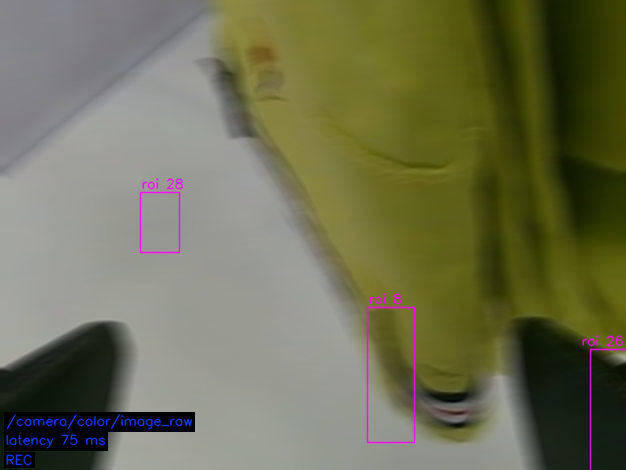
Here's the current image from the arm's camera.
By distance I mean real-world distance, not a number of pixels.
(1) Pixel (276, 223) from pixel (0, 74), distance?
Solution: Approx. 28.8cm.
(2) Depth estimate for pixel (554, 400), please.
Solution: Approx. 12.2cm.
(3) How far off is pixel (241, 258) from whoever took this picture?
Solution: Approx. 45.5cm.
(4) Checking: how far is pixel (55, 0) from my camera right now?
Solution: Approx. 57.8cm.
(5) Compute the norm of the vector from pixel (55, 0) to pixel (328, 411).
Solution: Approx. 42.4cm.
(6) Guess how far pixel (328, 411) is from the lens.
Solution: Approx. 37.3cm.
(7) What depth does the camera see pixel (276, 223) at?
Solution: Approx. 46.6cm.
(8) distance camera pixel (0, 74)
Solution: Approx. 57.1cm.
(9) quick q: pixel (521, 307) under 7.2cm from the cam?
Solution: No.
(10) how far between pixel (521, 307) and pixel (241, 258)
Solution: Approx. 31.9cm.
